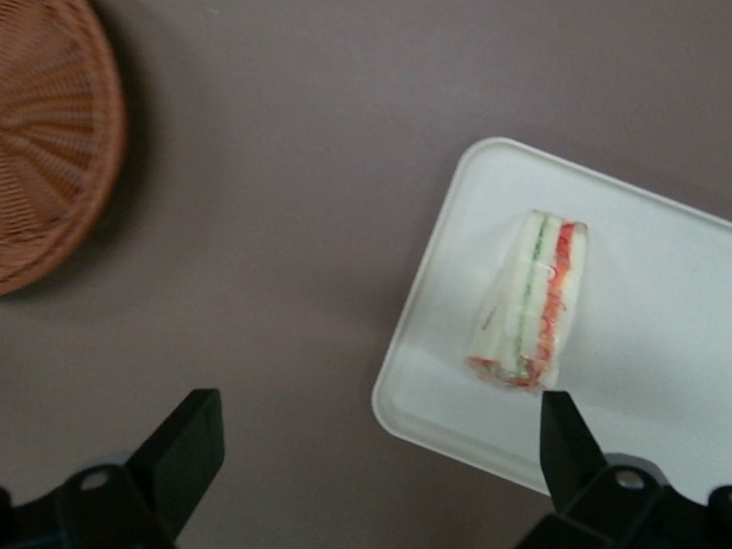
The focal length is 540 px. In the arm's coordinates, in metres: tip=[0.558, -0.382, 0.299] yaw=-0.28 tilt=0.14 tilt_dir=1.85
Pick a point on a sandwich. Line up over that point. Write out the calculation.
Sandwich: pixel (535, 299)
Where the gripper would land: (436, 269)
Error right in the image: about 0.074 m
Error up in the image: about -0.013 m
Image right, in the arm's axes = (cos(yaw), sin(yaw)) = (cos(-0.28), sin(-0.28)) = (0.961, -0.276)
Image up, in the arm's axes = (-sin(yaw), cos(yaw)) = (0.276, 0.961)
Move = error right * image right + error up * image up = 0.074 * (0.961, -0.276) + (-0.013) * (0.276, 0.961) = (0.068, -0.033) m
New position = tip + move = (0.558, -0.382) + (0.068, -0.033) = (0.626, -0.415) m
Distance to move = sqrt(0.068^2 + (-0.033)^2) = 0.076 m
Lined up already (within 0.02 m)? 0.076 >= 0.02, so no
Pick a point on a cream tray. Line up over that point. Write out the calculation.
Cream tray: pixel (731, 328)
Where the gripper would land: (436, 269)
Error right in the image: about 0.240 m
Error up in the image: about -0.050 m
Image right, in the arm's axes = (cos(yaw), sin(yaw)) = (cos(-0.28), sin(-0.28)) = (0.961, -0.276)
Image up, in the arm's axes = (-sin(yaw), cos(yaw)) = (0.276, 0.961)
Move = error right * image right + error up * image up = 0.240 * (0.961, -0.276) + (-0.050) * (0.276, 0.961) = (0.217, -0.114) m
New position = tip + move = (0.558, -0.382) + (0.217, -0.114) = (0.775, -0.496) m
Distance to move = sqrt(0.217^2 + (-0.114)^2) = 0.245 m
Lined up already (within 0.02 m)? 0.245 >= 0.02, so no
